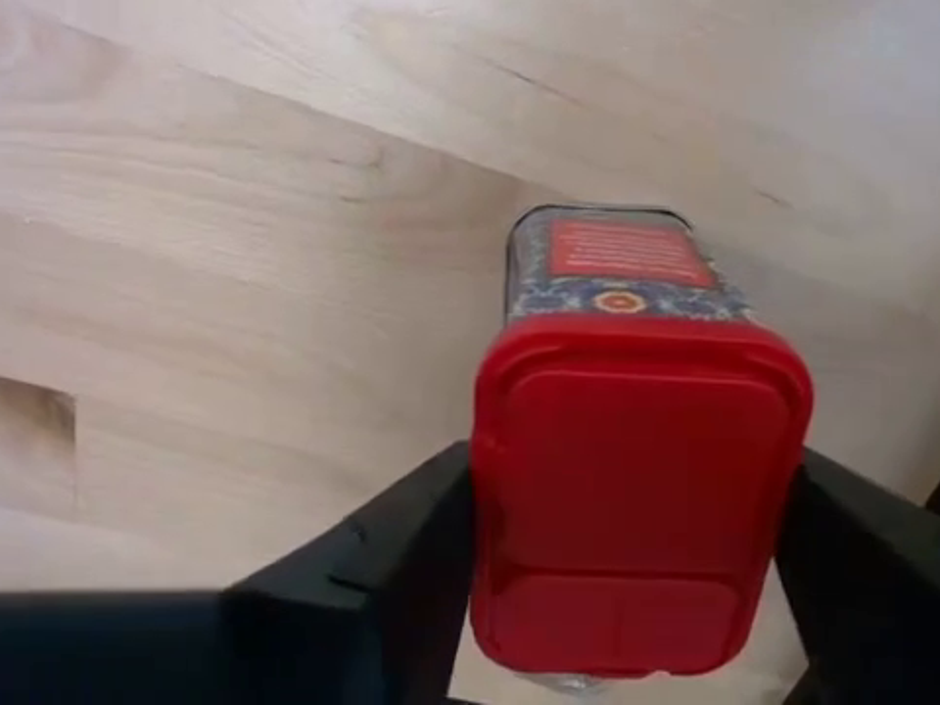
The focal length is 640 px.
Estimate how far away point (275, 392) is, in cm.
17.5
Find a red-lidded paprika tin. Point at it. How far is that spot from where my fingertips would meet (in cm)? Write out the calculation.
Where the fingertips would meet: pixel (624, 461), depth ≈ 10.9 cm
Red-lidded paprika tin: pixel (643, 392), depth ≈ 8.3 cm
Forward = object depth - fingertip depth = 8.3 - 10.9 = -2.6 cm
Right of the fingertips ≈ 0.0 cm
Down from the fingertips ≈ -1.3 cm
Straight-line distance = √(forward² + right² + down²) = √((-2.6)² + 0.0² + (-1.3)²) = 2.9 cm
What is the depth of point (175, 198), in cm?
15.1
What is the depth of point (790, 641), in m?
0.22
